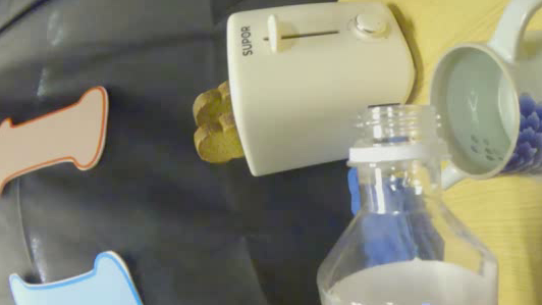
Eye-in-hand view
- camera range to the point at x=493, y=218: 19.8cm
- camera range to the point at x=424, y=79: 27.4cm
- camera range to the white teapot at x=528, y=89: 9.7cm
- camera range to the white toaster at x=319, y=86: 26.9cm
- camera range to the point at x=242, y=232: 42.5cm
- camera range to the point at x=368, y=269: 8.3cm
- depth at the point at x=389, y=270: 8.0cm
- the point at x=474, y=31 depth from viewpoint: 19.7cm
